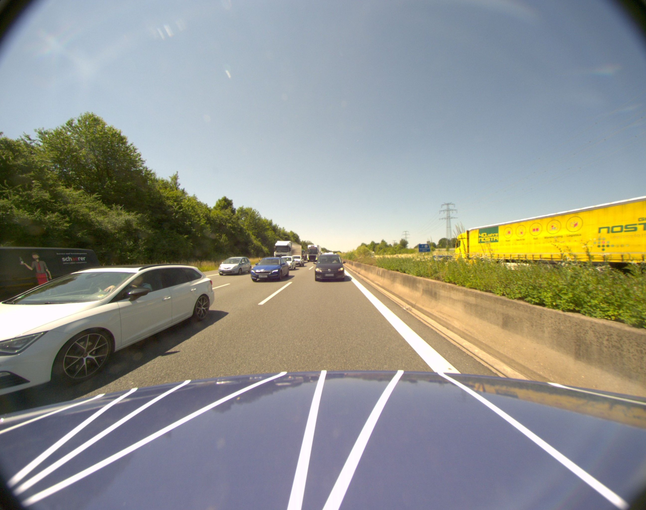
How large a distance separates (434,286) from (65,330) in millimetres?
6795

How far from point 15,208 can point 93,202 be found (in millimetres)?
5625

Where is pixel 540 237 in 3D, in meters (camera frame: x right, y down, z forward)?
(14.16, -1.32, 14.82)

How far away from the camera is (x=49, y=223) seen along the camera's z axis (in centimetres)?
1329

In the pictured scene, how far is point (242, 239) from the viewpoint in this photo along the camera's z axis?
5011 cm

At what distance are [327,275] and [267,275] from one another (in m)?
3.51

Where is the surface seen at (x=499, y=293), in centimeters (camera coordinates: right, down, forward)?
(280, 57, 363)

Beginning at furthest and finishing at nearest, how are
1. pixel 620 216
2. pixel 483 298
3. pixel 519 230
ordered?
pixel 519 230 > pixel 620 216 > pixel 483 298

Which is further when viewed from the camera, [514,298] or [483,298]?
[483,298]

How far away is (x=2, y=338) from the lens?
2.54 metres

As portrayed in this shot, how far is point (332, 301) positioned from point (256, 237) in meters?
50.3

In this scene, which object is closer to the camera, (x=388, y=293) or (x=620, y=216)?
(x=388, y=293)

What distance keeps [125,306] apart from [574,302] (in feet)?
20.0

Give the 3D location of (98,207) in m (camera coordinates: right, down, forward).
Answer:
(-18.06, -4.00, 18.17)

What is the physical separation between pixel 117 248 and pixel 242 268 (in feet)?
30.2

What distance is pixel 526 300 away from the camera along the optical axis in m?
3.00

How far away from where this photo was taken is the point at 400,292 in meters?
8.03

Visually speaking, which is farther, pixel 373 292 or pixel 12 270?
pixel 373 292

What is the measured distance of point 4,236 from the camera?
12.6 meters

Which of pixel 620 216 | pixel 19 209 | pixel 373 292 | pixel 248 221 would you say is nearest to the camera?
pixel 373 292

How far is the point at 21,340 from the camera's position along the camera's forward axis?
8.23 feet

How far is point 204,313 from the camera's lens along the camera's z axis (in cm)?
562

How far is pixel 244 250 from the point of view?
49123mm
